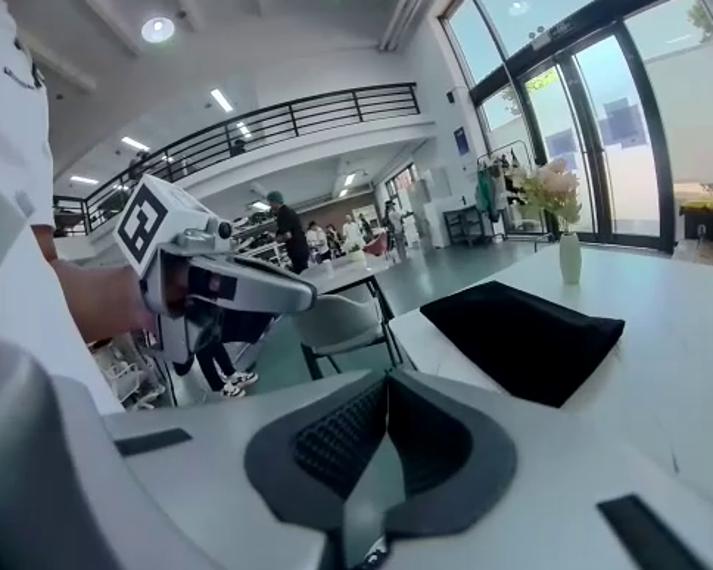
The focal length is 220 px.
1. So how far away from us is point x=575, y=128 in this picture? Tell me briefly.
It's about 148.6cm away.
2. please estimate depth for the bag at x=523, y=336
Tell me briefly.
About 31.7cm.
3. Need depth of point x=423, y=333 from the camera. Tell me briefly.
It's 49.2cm away.
4. In this picture, how far from the camera is point x=236, y=100? Tell me briefly.
That's 334.5cm.
